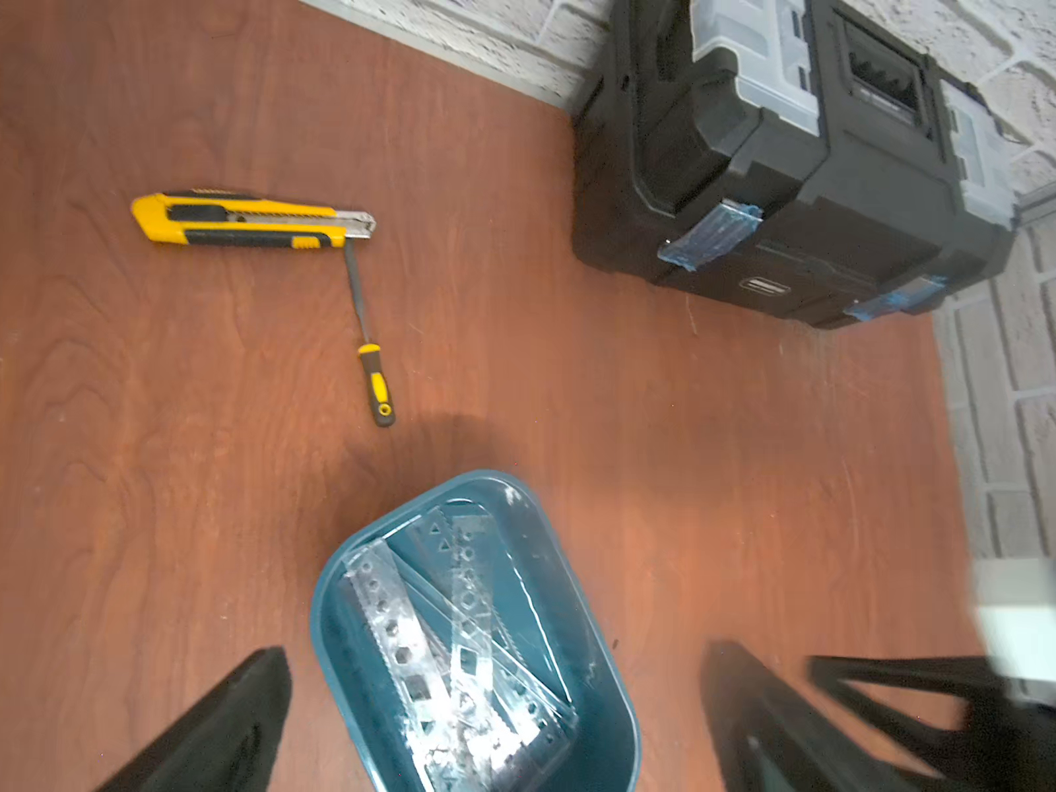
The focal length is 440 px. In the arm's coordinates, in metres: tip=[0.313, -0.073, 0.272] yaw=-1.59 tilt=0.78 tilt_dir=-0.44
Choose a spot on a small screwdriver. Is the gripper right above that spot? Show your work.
Small screwdriver: pixel (373, 363)
Spot straight below the gripper: (368, 557)
Error right in the image ≈ -0.007 m
Error up in the image ≈ 0.137 m
Image right, in the arm's axes = (cos(yaw), sin(yaw)) = (cos(-1.59), sin(-1.59)) = (-0.019, -1.000)
Image up, in the arm's axes = (-sin(yaw), cos(yaw)) = (1.000, -0.019)
Move = error right * image right + error up * image up = -0.007 * (-0.019, -1.000) + 0.137 * (1.000, -0.019) = (0.137, 0.004) m
Goal = tip + move = (0.313, -0.073) + (0.137, 0.004) = (0.450, -0.069) m
Length of the move = sqrt(0.137^2 + 0.004^2) = 0.137 m
Lined up (within 0.02 m)? 0.137 >= 0.02, so no
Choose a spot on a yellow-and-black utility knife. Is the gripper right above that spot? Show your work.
Yellow-and-black utility knife: pixel (254, 220)
Spot straight below the gripper: (368, 557)
Error right in the image ≈ -0.097 m
Error up in the image ≈ 0.226 m
Image right, in the arm's axes = (cos(yaw), sin(yaw)) = (cos(-1.59), sin(-1.59)) = (-0.019, -1.000)
Image up, in the arm's axes = (-sin(yaw), cos(yaw)) = (1.000, -0.019)
Move = error right * image right + error up * image up = -0.097 * (-0.019, -1.000) + 0.226 * (1.000, -0.019) = (0.228, 0.093) m
Goal = tip + move = (0.313, -0.073) + (0.228, 0.093) = (0.541, 0.020) m
Length of the move = sqrt(0.228^2 + 0.093^2) = 0.246 m
Lined up (within 0.02 m)? 0.246 >= 0.02, so no
